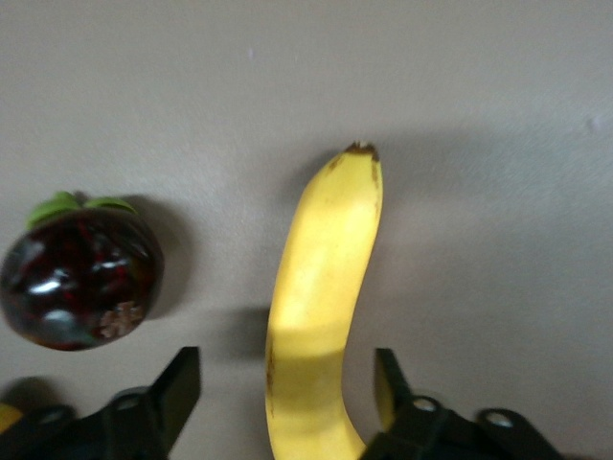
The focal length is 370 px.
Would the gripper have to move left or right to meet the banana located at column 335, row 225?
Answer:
Right.
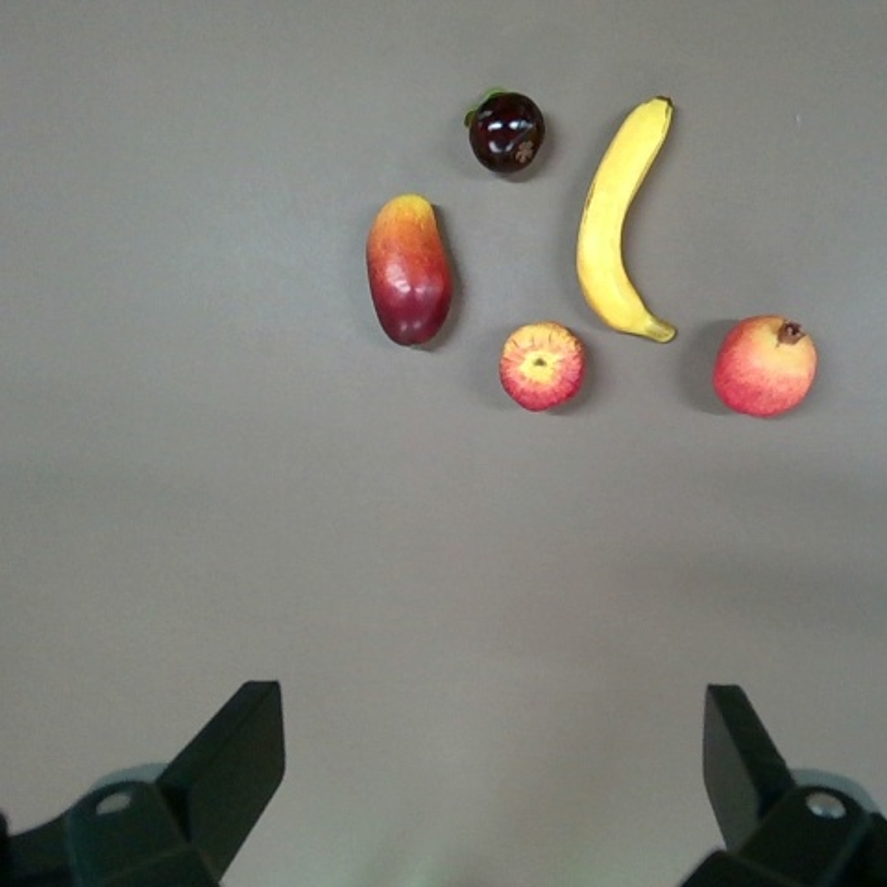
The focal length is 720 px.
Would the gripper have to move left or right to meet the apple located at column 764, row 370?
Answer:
Right.
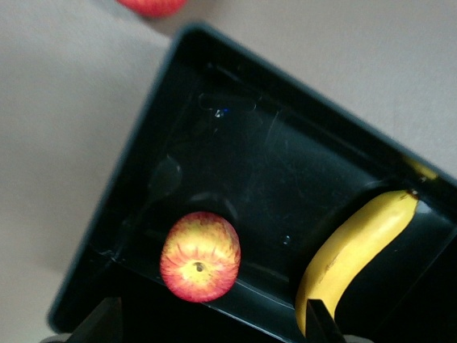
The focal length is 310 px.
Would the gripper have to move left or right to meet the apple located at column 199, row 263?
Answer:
Left.
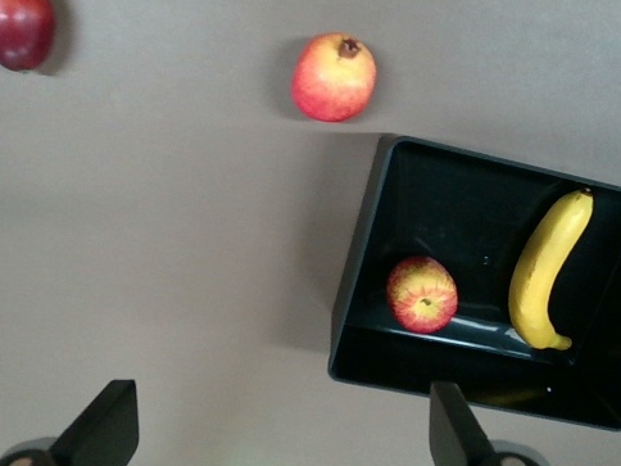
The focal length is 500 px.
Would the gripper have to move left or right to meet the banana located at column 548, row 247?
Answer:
Right.
